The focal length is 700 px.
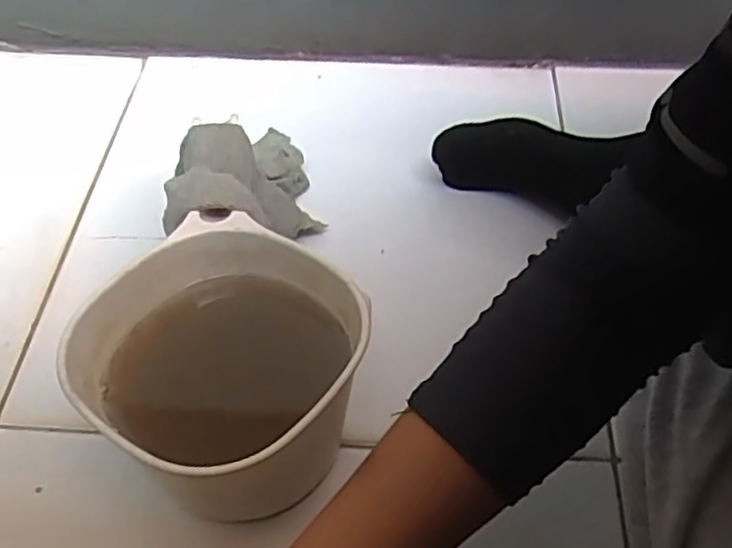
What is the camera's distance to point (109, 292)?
0.380 metres

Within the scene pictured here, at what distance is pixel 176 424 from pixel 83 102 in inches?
18.98

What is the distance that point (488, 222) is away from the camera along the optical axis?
1.857 ft

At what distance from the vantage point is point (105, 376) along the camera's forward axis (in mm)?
387

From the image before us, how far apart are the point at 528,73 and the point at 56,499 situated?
0.546 m

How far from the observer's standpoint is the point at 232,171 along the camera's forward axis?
0.434m

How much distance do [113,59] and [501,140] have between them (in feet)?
1.335

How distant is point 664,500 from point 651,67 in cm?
45.0

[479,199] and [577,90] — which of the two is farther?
[577,90]

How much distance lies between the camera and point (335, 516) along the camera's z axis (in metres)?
0.296

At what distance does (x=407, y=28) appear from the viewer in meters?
0.758

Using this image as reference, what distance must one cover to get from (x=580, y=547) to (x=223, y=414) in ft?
0.798

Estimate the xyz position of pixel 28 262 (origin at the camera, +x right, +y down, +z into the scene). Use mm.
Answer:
(-259, -9, 534)

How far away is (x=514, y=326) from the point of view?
32.8cm

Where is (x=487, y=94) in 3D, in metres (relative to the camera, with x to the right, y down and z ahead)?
(0.120, -0.177, 0.688)

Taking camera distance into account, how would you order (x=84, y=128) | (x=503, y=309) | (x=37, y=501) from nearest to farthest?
(x=503, y=309), (x=37, y=501), (x=84, y=128)

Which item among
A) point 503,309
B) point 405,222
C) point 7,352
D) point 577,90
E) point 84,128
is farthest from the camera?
point 84,128

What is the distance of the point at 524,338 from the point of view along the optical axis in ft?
1.064

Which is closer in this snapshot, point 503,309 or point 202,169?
point 503,309

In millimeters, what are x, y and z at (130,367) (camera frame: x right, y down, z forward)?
(-137, 54, 406)

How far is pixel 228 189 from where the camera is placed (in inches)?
16.66

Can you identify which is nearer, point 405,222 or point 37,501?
point 37,501

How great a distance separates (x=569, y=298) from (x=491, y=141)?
0.248m
